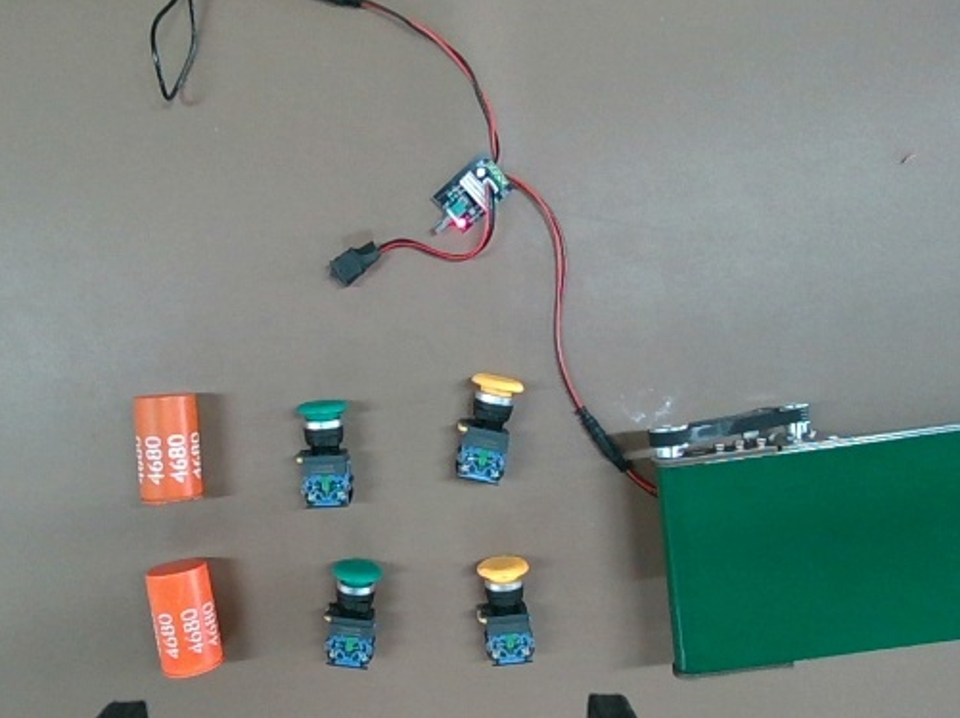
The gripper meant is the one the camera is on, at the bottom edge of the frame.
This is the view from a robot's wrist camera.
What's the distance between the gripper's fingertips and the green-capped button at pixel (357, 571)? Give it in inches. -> 15.8
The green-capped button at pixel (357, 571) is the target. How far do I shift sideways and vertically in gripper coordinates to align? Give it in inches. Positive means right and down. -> -1.5, 3.0
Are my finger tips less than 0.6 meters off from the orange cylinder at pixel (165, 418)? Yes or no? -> Yes.
